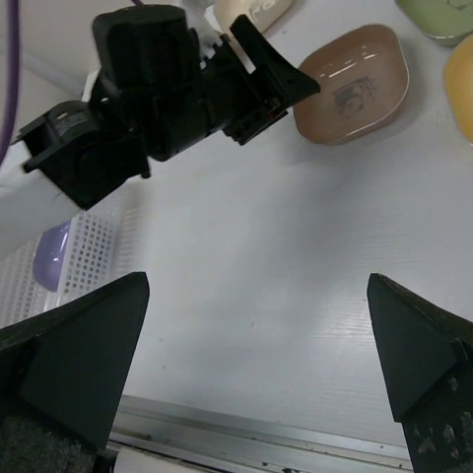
**If you guide a person sharing the camera's view toward the brown plate at pixel (359, 69) by clock directions, with 12 straight ahead, is it closer to 9 o'clock or 3 o'clock?**
3 o'clock

**Panning which way, left or right, would bring the brown plate at pixel (359, 69) through the centre of the view before it exits?**
right

